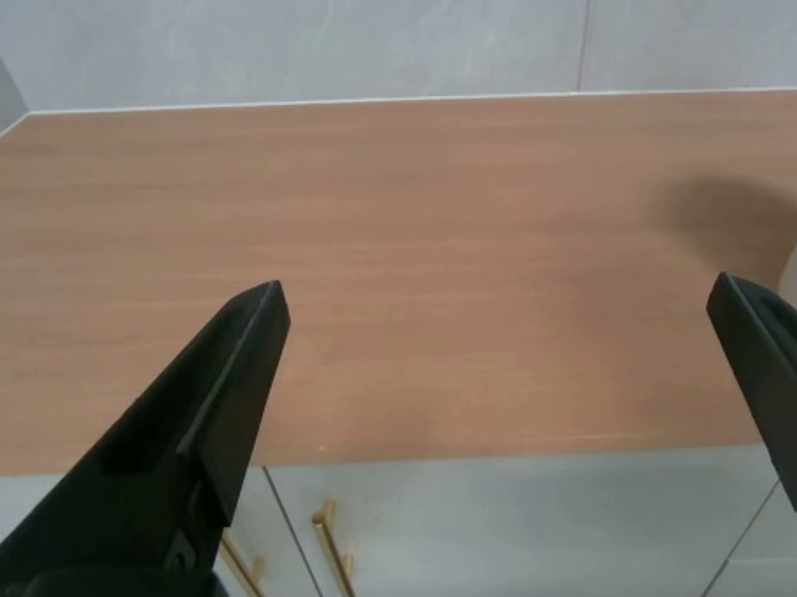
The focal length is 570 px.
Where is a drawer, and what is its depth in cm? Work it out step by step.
Position in the image: (575, 533)
Edges: (302, 546), (743, 527)
Size in the image = √((743 − 302)² + (546 − 527)²) = 441 px
Real size ≈ 34.3 cm
Distance = focal length × real size / size in the image = 570 × 34.3 / 441 = 44.3 cm
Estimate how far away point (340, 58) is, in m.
0.707
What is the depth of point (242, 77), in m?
0.716
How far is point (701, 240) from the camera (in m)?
0.498
